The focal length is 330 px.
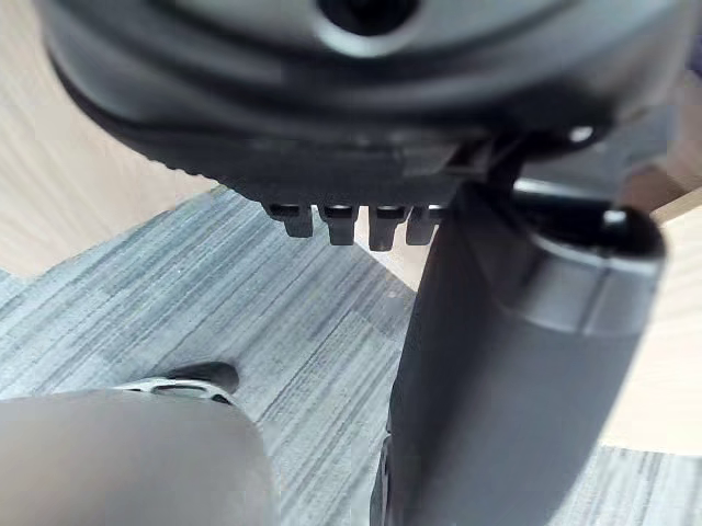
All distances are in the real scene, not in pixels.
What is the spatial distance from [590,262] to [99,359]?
656 mm

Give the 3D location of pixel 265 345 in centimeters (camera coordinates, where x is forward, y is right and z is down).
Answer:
(57.5, -17.4, 11.4)

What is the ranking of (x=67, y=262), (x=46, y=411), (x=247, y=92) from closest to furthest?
(x=247, y=92), (x=46, y=411), (x=67, y=262)

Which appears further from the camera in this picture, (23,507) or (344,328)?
(344,328)

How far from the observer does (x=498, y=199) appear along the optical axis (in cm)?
5.1

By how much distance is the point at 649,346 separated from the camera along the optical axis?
37.5 centimetres

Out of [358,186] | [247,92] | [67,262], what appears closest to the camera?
[247,92]

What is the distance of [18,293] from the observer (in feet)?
1.66

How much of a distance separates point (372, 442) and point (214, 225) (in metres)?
0.49

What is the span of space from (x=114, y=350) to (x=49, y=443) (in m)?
0.48

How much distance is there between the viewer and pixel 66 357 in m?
0.50

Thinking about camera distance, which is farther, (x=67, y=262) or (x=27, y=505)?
(x=67, y=262)

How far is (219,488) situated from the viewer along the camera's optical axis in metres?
0.15

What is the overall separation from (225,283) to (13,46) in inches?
15.47

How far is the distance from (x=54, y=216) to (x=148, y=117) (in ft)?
1.68

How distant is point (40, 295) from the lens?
0.51 meters

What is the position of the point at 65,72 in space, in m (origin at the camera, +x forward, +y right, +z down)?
(0.044, -0.041, -0.029)

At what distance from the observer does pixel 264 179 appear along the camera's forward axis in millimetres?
63

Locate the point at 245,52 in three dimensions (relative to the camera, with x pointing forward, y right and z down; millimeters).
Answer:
(39, -14, -27)

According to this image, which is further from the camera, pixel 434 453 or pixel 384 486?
pixel 384 486

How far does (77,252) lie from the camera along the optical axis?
1.600ft

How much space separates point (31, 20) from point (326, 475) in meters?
0.63

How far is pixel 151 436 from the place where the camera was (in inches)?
6.04
